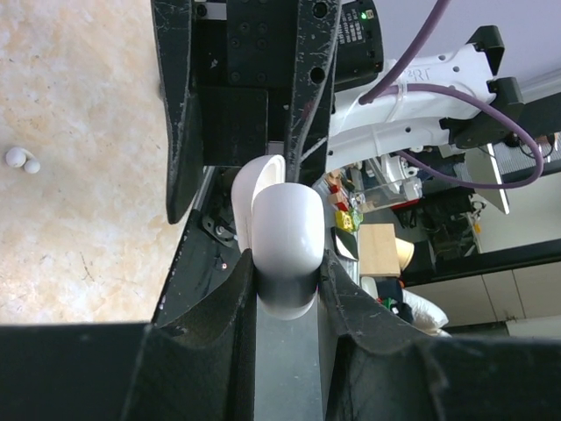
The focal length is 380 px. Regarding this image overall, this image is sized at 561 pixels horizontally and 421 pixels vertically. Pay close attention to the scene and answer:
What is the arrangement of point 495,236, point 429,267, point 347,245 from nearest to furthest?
point 347,245 < point 429,267 < point 495,236

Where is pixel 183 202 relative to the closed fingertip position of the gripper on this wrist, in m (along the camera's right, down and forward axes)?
(-0.051, -0.023, 0.037)

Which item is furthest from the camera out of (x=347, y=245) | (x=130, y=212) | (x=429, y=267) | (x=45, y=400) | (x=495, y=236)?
(x=495, y=236)

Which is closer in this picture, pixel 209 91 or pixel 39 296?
pixel 209 91

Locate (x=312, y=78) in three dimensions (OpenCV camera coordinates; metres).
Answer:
(0.017, -0.070, 0.200)

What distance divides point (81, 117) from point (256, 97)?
289 mm

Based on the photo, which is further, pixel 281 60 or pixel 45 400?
pixel 281 60

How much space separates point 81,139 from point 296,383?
0.496m

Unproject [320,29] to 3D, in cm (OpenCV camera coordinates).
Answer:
(2.1, -9.3, 19.3)

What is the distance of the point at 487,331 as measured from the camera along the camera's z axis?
430.0 centimetres

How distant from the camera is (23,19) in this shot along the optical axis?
15.41 inches

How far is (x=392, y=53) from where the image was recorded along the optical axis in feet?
2.380

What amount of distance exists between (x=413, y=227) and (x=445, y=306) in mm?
1523

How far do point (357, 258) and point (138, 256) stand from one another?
702 mm

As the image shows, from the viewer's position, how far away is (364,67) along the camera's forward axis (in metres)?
0.280

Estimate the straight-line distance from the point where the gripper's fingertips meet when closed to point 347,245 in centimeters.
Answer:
85.3

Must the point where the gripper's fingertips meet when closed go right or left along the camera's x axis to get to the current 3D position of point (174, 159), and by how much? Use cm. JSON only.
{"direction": "left", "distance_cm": 5.3}

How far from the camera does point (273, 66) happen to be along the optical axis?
216 mm

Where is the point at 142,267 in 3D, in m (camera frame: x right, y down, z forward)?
(-0.160, 0.065, 0.442)

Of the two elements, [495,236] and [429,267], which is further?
[495,236]

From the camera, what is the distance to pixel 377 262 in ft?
9.463

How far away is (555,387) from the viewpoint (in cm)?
3.0

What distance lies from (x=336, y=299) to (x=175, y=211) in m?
0.104

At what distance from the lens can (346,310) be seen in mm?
90

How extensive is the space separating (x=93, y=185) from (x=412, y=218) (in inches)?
224.65

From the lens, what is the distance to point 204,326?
0.078 m

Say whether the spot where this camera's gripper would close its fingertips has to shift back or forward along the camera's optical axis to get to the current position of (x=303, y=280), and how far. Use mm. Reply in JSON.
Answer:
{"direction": "back", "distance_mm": 30}
